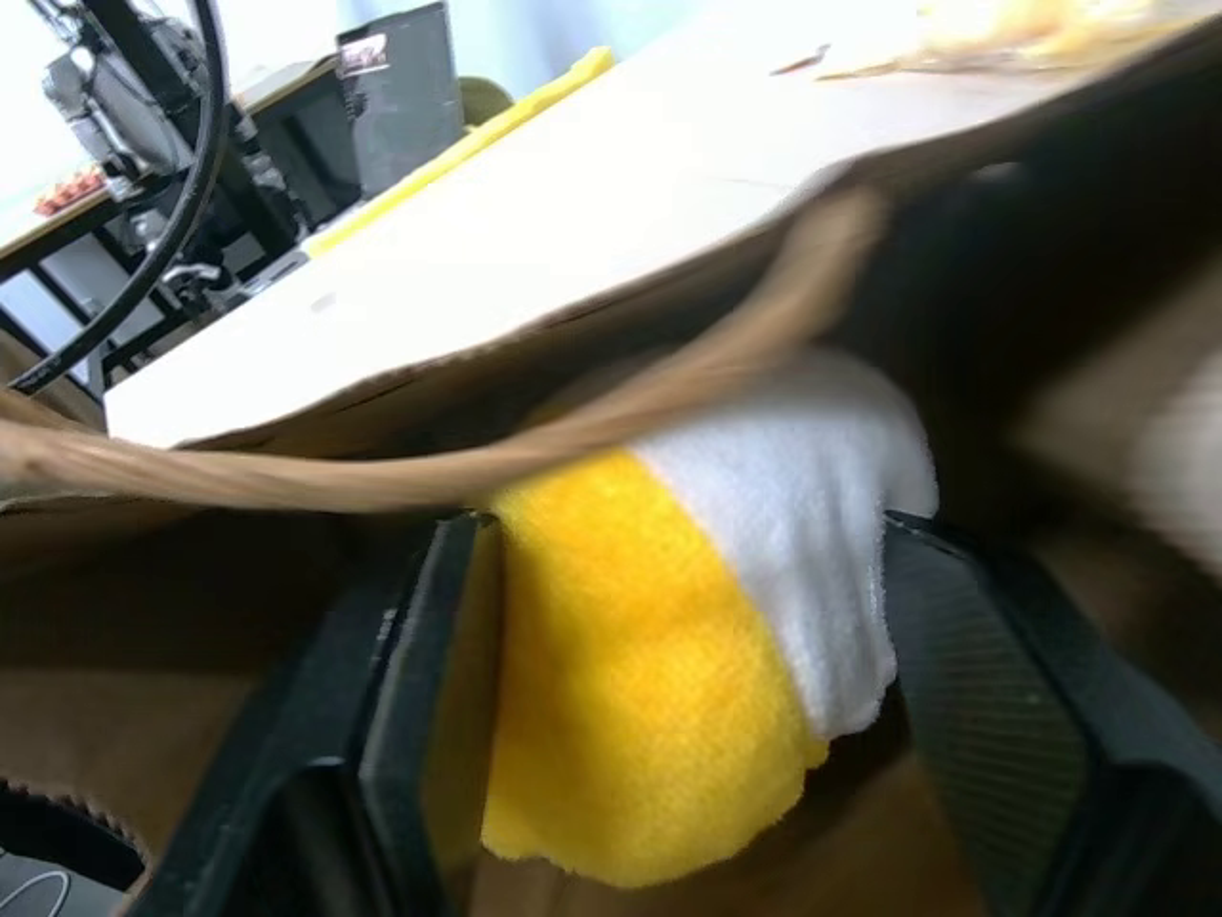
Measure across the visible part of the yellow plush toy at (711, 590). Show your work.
True span ≈ 5.5 cm
Edge pixels: (705, 864), (716, 410)
Span in pixels = √((716 - 705)² + (864 - 410)²) = 454 px
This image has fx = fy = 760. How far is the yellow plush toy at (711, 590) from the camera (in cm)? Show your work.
Distance = focal length · true span / span in pixels = 760 · 5.5 / 454 = 9.2 cm
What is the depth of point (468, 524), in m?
0.08
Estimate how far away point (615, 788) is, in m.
0.09
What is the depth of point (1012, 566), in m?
0.08
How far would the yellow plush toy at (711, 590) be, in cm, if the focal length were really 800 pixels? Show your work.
Distance = focal length · true span / span in pixels = 800 · 5.5 / 454 = 9.7 cm
